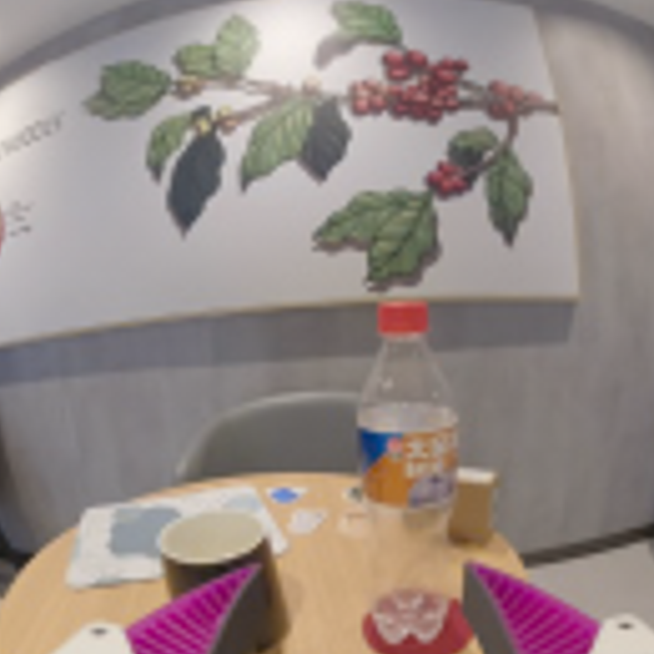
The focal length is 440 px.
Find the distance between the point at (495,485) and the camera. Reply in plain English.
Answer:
The camera sees the point at (495,485) at a depth of 0.42 m.
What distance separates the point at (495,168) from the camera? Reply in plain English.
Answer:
The point at (495,168) appears at a camera distance of 1.30 m.
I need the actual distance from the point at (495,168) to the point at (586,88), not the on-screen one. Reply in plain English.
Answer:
A straight line from the point at (495,168) to the point at (586,88) would be 0.63 m long.
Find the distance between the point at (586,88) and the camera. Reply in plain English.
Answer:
The depth of the point at (586,88) is 1.30 m.
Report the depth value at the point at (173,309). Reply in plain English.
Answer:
The depth of the point at (173,309) is 1.36 m.
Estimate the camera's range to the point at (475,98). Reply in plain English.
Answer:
The camera's distance to the point at (475,98) comes out to 1.29 m.
